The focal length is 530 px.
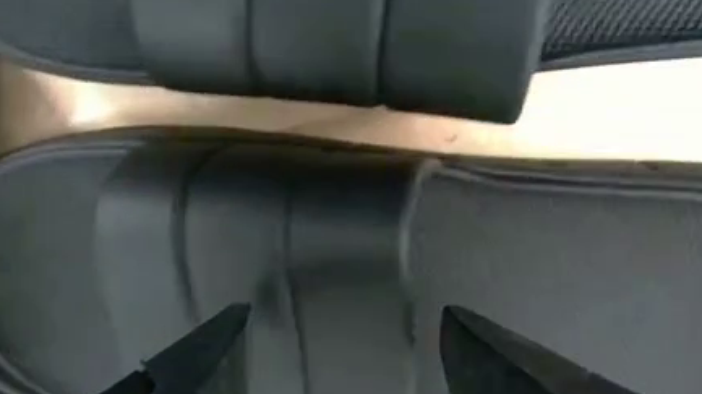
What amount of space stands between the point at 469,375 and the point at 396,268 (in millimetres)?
26

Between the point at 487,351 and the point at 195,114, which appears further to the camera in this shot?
the point at 195,114

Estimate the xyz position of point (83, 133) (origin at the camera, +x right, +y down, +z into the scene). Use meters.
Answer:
(-0.072, -0.017, 0.135)

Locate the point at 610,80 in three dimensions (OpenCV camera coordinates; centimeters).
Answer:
(5.9, -2.7, 12.9)

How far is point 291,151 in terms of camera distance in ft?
0.396

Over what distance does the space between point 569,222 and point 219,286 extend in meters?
0.084

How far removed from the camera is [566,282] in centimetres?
13.5

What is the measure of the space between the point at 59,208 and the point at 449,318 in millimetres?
108

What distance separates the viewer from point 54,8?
12.0cm

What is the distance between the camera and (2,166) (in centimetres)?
13.3

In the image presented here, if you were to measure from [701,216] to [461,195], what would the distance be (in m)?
0.056

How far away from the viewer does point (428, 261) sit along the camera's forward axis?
0.133 meters

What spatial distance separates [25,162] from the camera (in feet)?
0.437

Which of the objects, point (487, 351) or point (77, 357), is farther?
point (77, 357)

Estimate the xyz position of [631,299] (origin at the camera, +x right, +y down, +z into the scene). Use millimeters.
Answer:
(69, 26, 136)

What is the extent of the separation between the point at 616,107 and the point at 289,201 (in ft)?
0.267

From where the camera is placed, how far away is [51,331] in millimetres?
149

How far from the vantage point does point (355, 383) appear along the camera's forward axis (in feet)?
0.388

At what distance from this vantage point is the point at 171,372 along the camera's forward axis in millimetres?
70

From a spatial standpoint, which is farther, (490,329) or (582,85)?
(582,85)

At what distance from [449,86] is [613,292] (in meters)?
0.072
